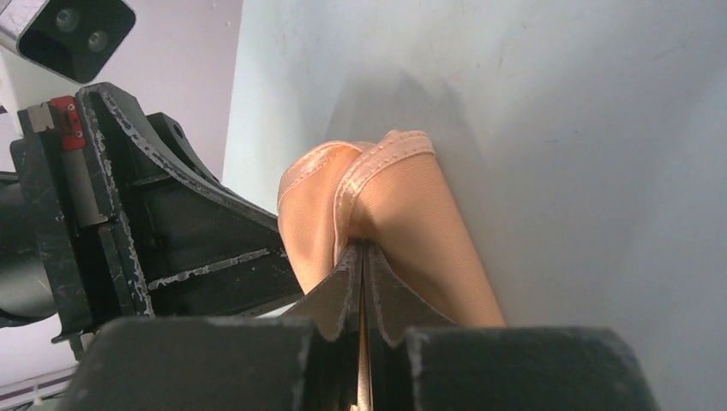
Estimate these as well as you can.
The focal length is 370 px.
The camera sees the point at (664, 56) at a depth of 0.07 m.
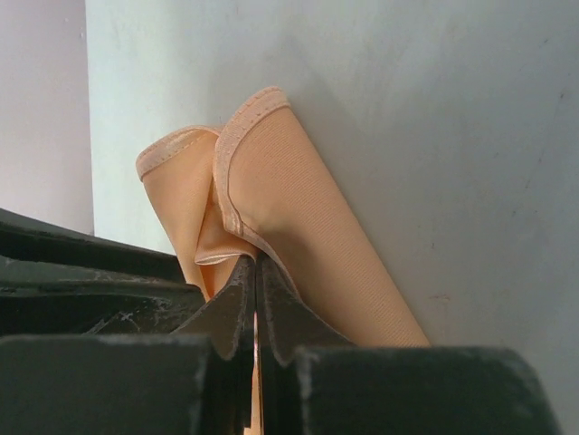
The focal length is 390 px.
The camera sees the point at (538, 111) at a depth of 0.08 m.
